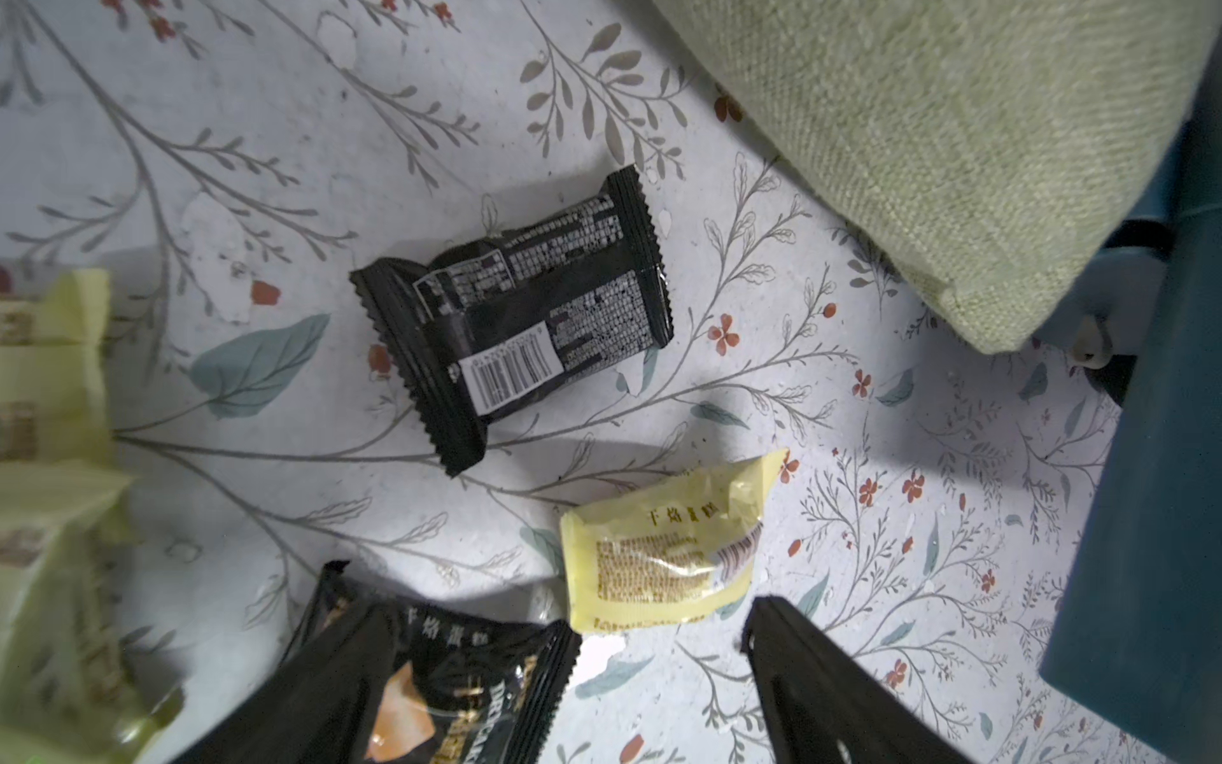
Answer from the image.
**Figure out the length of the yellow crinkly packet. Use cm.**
6

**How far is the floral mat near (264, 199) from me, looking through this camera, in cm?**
10

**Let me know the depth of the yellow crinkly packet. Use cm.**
12

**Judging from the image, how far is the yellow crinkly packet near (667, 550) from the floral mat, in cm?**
13

